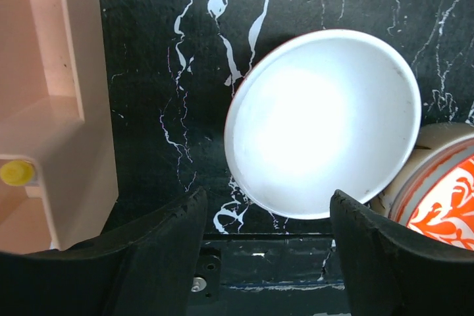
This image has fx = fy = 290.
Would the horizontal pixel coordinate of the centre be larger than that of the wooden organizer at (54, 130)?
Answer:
Yes.
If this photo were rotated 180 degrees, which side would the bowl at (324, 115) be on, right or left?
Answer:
Left.
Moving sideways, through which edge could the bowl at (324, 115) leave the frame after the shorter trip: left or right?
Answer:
Right.
